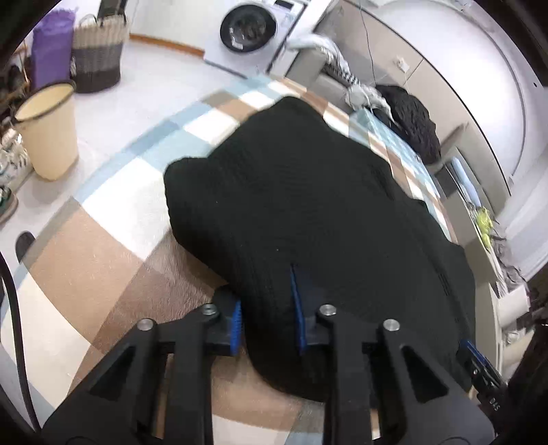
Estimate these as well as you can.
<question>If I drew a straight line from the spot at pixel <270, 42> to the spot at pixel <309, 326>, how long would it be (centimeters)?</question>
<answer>About 203.0 cm.</answer>
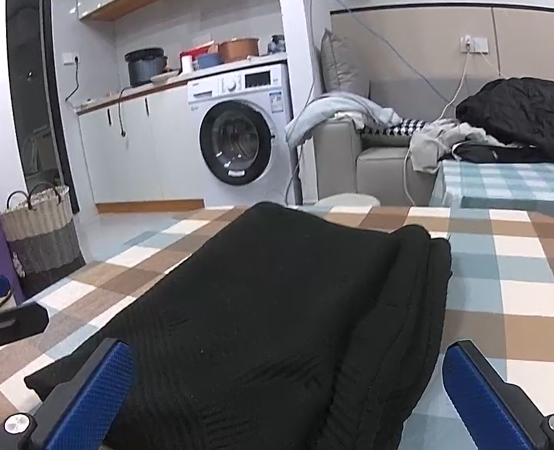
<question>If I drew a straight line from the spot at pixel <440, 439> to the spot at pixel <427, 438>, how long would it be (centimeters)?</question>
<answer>About 0.8 cm.</answer>
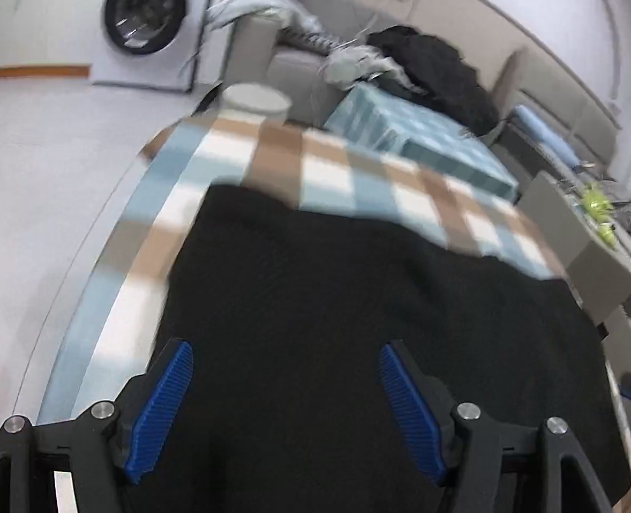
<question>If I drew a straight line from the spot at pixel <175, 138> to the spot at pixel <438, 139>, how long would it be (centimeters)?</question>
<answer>About 110.1 cm.</answer>
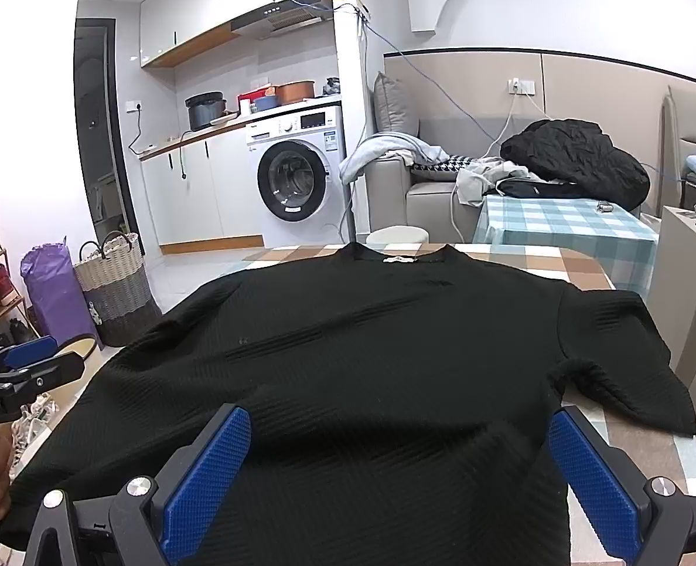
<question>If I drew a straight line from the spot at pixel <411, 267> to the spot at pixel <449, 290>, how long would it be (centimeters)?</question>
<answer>About 10.1 cm.</answer>
